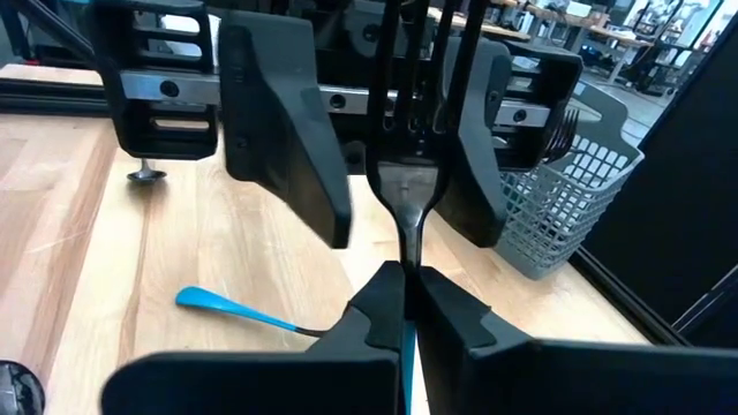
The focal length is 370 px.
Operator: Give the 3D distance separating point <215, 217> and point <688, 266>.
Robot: 1457 mm
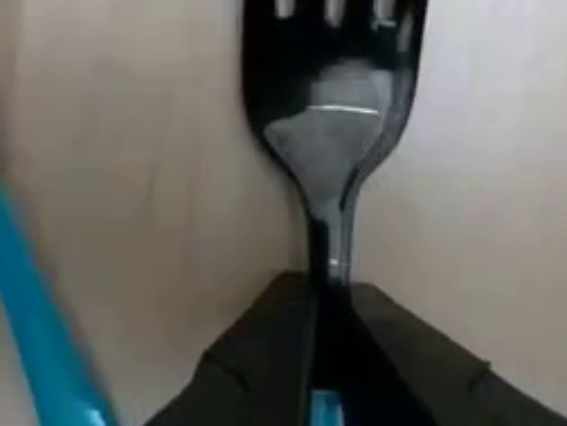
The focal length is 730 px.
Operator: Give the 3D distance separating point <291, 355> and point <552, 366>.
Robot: 53 mm
